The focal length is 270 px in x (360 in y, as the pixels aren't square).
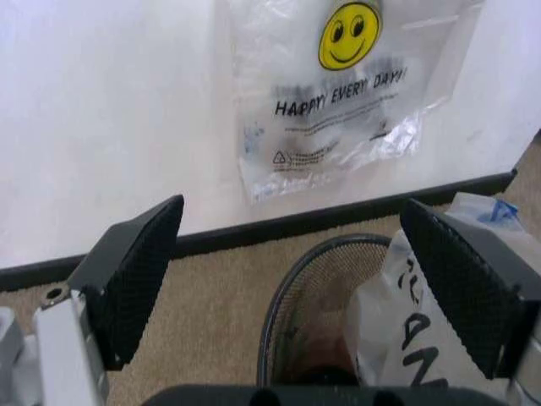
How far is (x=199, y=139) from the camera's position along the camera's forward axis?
440mm

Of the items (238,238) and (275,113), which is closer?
(275,113)

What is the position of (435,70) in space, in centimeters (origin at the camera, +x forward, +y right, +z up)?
(43.6, 26.4, 15.9)

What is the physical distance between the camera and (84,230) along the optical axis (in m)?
0.51

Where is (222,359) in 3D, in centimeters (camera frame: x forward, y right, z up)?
(50.0, -8.6, -21.3)

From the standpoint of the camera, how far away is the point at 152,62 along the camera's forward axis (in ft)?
1.18

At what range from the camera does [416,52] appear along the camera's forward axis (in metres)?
0.41

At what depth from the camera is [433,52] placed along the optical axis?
0.41 m

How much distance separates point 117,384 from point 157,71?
400mm

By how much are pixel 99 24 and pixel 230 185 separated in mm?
265

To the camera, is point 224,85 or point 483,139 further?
point 483,139

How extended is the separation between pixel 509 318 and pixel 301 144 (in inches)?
13.12

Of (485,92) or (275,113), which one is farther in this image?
(485,92)

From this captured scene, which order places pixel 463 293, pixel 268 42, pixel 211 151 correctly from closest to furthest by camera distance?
pixel 463 293 < pixel 268 42 < pixel 211 151

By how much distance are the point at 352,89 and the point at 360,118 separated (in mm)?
45

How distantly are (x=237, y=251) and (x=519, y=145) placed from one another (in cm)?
66.2

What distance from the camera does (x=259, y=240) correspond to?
0.62m

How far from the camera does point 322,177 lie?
43.8 cm

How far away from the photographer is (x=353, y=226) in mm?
647

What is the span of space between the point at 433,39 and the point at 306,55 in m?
0.21

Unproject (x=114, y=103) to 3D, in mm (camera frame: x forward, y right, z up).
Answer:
(382, -217, 105)

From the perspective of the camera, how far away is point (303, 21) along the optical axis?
0.32 meters

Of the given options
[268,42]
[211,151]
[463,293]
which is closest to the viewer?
[463,293]
